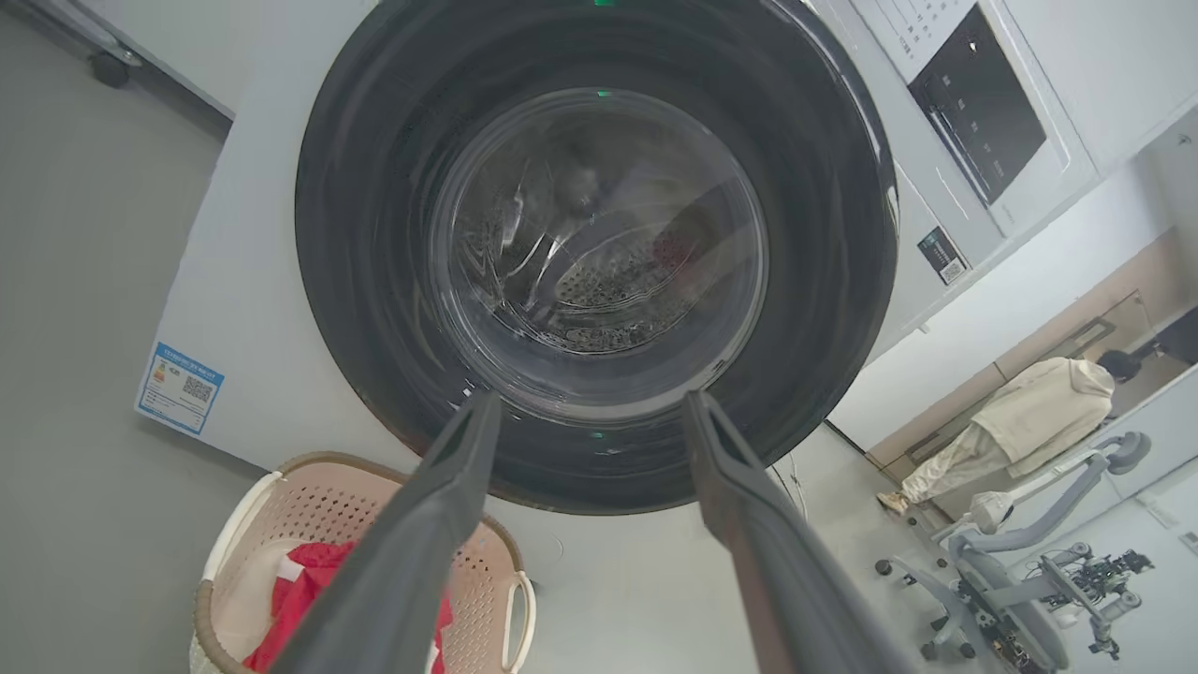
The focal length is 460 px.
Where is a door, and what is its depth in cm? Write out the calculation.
Location: (375, 233)
Endpoints: (299, 257), (895, 257)
Size in the image = 895 − 299 = 596 px
Actual size ≈ 44.3 cm
Distance from the camera = focal length × actual size ÷ size in the image = 460 × 44.3 ÷ 596 = 34.2 cm
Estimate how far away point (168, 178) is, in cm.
73.0
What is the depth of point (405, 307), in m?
0.38
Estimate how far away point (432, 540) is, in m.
0.07
